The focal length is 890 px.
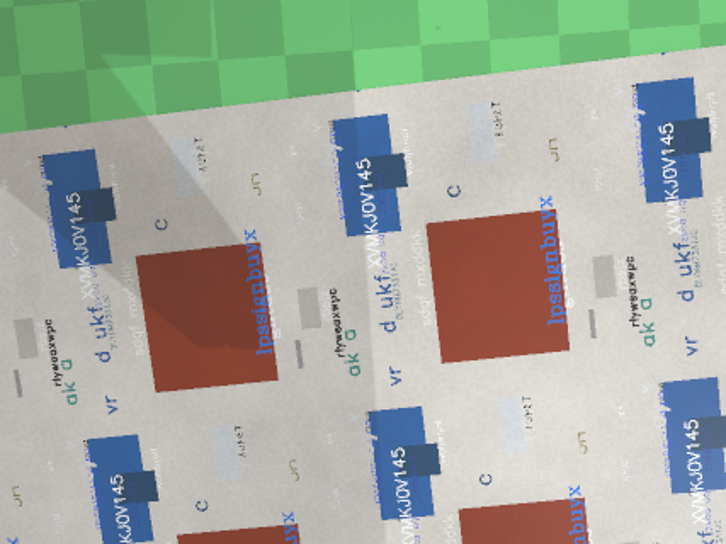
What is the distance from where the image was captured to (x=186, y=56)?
200mm

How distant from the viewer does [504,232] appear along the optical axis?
199 mm

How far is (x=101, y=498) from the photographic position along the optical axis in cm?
21.7

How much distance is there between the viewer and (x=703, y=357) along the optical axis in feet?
0.65

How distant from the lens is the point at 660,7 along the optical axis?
0.622ft

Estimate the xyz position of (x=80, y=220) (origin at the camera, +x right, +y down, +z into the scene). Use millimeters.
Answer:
(-65, -12, 208)

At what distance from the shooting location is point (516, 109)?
19.5cm

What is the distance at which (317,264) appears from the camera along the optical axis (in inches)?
8.04

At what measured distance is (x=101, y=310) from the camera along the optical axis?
0.690 feet

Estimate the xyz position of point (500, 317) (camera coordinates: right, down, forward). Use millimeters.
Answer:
(32, 10, 202)

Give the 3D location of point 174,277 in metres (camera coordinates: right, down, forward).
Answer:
(-0.044, 0.001, 0.208)

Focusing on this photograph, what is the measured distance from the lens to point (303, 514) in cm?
21.3

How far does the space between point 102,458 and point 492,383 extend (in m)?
0.09
